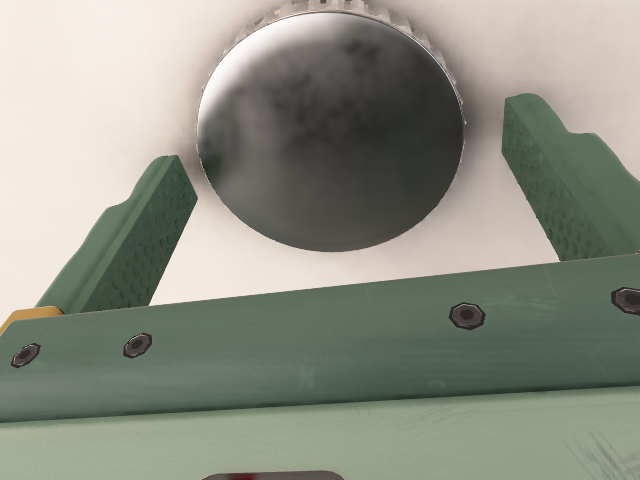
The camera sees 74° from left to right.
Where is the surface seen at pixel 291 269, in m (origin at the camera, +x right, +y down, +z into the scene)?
(-0.014, 0.014, 0.203)

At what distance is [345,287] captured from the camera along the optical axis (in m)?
0.068

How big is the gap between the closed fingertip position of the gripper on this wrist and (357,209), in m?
0.025

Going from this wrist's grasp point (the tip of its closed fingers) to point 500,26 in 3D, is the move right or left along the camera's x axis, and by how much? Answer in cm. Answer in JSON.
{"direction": "right", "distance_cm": 4.9}

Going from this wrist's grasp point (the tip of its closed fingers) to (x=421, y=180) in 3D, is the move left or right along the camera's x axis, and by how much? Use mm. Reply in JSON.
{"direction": "right", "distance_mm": 31}

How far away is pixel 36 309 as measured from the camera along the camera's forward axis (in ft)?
0.312

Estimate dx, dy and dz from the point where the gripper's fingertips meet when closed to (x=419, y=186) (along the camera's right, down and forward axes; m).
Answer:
(0.031, 0.011, 0.005)

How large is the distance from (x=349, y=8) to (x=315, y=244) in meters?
0.087

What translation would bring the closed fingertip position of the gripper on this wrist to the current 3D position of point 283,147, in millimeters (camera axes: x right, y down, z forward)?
(-18, -1, -3)

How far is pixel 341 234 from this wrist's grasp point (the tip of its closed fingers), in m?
0.036

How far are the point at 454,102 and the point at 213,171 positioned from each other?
3.36 inches

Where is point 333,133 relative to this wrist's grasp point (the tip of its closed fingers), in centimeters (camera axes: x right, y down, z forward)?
(-0.1, -0.5, -0.7)

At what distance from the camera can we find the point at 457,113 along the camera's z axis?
0.136 meters

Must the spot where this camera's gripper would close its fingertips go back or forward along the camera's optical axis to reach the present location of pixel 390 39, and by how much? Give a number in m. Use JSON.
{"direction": "back", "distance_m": 0.027}

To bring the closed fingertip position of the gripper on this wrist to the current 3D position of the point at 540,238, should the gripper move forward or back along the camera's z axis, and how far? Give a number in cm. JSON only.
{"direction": "forward", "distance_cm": 3.3}

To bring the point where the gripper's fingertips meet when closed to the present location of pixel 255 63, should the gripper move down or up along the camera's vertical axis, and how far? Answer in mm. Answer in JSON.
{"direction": "up", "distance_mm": 23}

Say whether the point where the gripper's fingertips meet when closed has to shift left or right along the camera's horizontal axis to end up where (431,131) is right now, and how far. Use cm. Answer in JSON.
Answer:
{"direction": "right", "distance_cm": 3.1}

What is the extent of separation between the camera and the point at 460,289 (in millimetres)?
63

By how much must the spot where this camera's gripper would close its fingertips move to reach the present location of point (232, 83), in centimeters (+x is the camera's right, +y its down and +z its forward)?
(-3.3, -1.8, -1.6)

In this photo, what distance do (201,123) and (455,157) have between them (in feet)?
0.284
